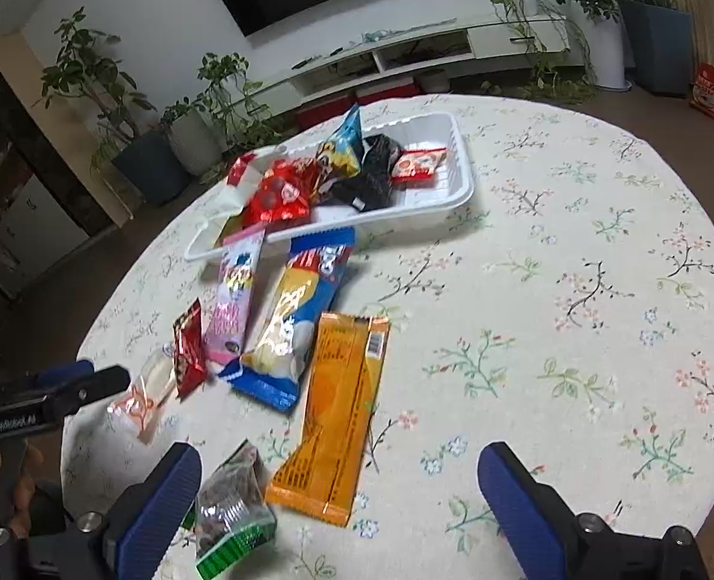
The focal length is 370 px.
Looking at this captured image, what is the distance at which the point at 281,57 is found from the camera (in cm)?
185.9

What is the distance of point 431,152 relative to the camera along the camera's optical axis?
0.333m

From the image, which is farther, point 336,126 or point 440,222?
point 336,126

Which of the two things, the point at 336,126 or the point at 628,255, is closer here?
the point at 628,255

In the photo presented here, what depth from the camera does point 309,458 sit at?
0.156 meters

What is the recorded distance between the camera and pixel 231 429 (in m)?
0.201

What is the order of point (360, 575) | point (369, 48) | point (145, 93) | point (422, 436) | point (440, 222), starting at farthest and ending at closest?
point (145, 93) > point (369, 48) > point (440, 222) > point (422, 436) > point (360, 575)

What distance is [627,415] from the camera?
127 millimetres

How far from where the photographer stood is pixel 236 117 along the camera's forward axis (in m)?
1.853

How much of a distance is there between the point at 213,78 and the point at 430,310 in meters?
2.148

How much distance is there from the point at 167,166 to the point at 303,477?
2505 mm

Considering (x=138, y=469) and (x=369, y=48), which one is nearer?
(x=138, y=469)

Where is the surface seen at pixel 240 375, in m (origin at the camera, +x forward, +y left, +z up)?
(0.213, 0.072, -0.051)

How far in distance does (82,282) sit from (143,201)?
32.98 inches

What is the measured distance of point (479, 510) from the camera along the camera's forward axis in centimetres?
12.5

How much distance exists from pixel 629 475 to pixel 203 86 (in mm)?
2552

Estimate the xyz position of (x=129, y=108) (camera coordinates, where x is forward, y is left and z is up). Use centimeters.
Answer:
(192.0, 148.5, 130.2)

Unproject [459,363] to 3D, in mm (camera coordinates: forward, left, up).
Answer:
(182, -53, -37)

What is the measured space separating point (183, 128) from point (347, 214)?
6.909 ft

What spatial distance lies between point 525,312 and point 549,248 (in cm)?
5.7

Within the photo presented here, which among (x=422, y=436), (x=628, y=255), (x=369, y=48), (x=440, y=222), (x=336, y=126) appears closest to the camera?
(x=422, y=436)

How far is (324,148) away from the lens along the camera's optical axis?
12.73 inches

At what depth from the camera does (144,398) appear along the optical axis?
0.814 ft
